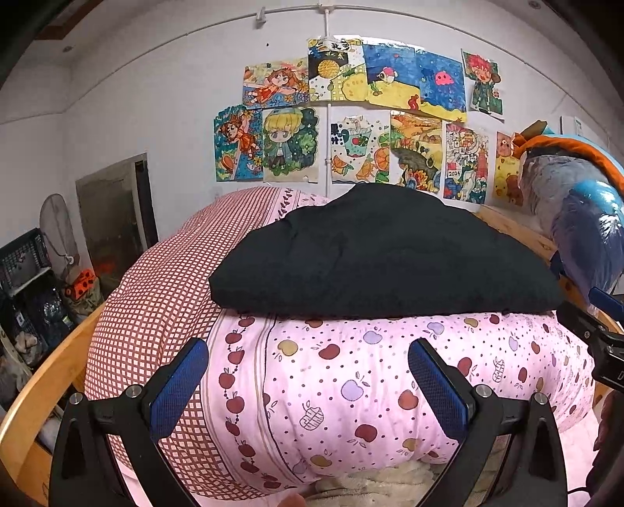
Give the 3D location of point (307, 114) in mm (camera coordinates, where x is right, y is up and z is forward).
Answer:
(-5, 686, 897)

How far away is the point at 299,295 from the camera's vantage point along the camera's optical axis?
0.240 m

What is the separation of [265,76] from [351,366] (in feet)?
3.881

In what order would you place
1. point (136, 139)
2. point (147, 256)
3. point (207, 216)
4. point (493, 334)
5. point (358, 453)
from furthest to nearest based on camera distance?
1. point (136, 139)
2. point (207, 216)
3. point (147, 256)
4. point (493, 334)
5. point (358, 453)

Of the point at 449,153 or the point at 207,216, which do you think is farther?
the point at 449,153

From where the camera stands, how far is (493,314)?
0.227 meters

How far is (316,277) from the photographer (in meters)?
0.237

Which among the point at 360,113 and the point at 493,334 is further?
the point at 360,113

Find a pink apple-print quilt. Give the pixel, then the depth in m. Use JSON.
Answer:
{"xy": [351, 382], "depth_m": 0.193}

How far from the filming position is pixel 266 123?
3.056 feet

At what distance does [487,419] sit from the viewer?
0.156 feet

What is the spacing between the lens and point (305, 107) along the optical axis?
0.880 meters

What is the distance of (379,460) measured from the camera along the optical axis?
167 mm

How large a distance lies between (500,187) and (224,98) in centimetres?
145.3

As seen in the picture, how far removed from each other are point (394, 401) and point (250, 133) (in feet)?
3.724

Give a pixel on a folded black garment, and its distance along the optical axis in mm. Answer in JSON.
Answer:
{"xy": [374, 254], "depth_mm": 238}

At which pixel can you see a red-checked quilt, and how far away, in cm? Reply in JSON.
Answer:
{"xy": [155, 293], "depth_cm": 31.3}

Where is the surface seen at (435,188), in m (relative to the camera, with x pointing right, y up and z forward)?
(0.595, 0.387, 0.964)

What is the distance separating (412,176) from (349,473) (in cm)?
109.7

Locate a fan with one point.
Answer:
[57,224]

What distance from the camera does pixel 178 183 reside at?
110.4cm
